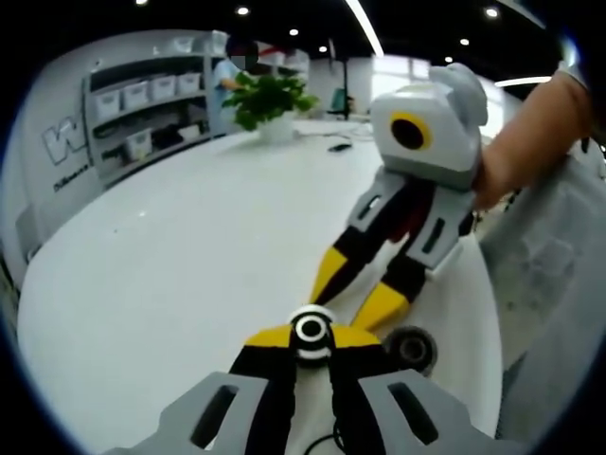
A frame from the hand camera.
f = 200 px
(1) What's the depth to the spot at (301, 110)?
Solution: 0.667 meters
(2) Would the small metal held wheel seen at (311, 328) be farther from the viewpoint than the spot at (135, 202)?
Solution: no
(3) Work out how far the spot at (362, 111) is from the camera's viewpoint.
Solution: 4.238 meters
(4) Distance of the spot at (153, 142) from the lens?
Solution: 1.578 meters
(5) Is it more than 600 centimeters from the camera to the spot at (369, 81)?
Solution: no
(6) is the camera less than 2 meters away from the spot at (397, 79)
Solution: no
